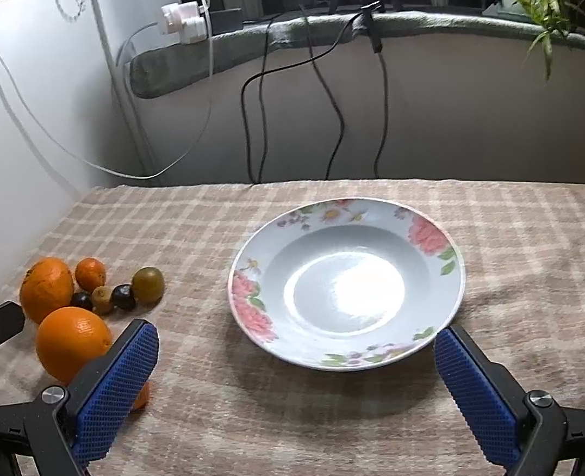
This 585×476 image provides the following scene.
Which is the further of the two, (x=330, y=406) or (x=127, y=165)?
(x=127, y=165)

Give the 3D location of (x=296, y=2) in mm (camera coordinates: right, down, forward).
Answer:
(15, -896, 1052)

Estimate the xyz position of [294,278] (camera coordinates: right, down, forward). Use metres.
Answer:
(0.002, 0.034, 0.286)

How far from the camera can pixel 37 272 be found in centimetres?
26.7

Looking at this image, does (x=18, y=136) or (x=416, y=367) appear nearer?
(x=416, y=367)

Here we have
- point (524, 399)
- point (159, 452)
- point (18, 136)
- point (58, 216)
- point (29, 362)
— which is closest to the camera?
point (524, 399)

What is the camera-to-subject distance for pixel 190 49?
0.483 metres

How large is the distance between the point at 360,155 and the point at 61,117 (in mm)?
521

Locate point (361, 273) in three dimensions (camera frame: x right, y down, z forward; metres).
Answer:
(0.058, 0.030, 0.278)

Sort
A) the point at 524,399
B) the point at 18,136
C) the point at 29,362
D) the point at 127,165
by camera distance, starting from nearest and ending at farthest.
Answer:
the point at 524,399 → the point at 29,362 → the point at 18,136 → the point at 127,165

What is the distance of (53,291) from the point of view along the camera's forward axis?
0.871ft

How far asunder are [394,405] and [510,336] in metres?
0.103

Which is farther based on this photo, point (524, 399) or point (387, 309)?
point (387, 309)

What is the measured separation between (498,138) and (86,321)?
0.580m

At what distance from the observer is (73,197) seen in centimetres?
50.0

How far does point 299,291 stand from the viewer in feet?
0.899

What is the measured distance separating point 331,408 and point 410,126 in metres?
0.430

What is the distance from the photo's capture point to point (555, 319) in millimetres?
199

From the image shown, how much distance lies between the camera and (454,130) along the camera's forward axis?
460 mm

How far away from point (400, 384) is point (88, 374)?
0.186 metres

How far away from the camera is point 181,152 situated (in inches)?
24.37

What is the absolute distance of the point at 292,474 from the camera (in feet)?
0.530

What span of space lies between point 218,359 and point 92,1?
670 millimetres
